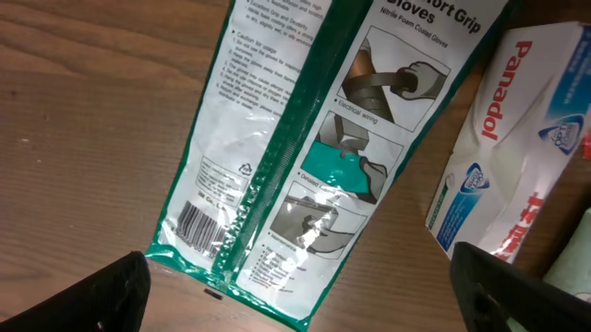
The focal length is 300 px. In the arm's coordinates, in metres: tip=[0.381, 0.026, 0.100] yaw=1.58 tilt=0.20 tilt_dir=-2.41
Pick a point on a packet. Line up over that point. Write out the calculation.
Packet: at (300, 147)
Going straight down, the gripper lands at: (313, 182)
Error right in the image ≈ -0.008 m
Error up in the image ≈ 0.021 m
Image right, in the arm's axes = (cos(yaw), sin(yaw)) = (cos(1.58), sin(1.58)) = (-0.009, 1.000)
Image up, in the arm's axes = (-sin(yaw), cos(yaw)) = (-1.000, -0.009)
Move = error right × image right + error up × image up = -0.008 × (-0.009, 1.000) + 0.021 × (-1.000, -0.009) = (-0.021, -0.008) m
Goal = tip + move = (0.381, 0.026) + (-0.021, -0.008) = (0.360, 0.018) m
Length of the move = √((-0.021)² + (-0.008)²) = 0.022 m
Lined up before moving (within 0.02 m)? 0.022 ≥ 0.02, so no
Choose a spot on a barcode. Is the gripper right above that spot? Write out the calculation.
Barcode: at (199, 231)
Going straight down, the gripper lands at: (313, 182)
Error right in the image ≈ -0.079 m
Error up in the image ≈ -0.043 m
Image right, in the arm's axes = (cos(yaw), sin(yaw)) = (cos(1.58), sin(1.58)) = (-0.009, 1.000)
Image up, in the arm's axes = (-sin(yaw), cos(yaw)) = (-1.000, -0.009)
Move = error right × image right + error up × image up = -0.079 × (-0.009, 1.000) + (-0.043) × (-1.000, -0.009) = (0.044, -0.079) m
Goal = tip + move = (0.381, 0.026) + (0.044, -0.079) = (0.425, -0.053) m
Length of the move = √(0.044² + (-0.079)²) = 0.090 m
Lined up (within 0.02 m)? 0.090 ≥ 0.02, so no
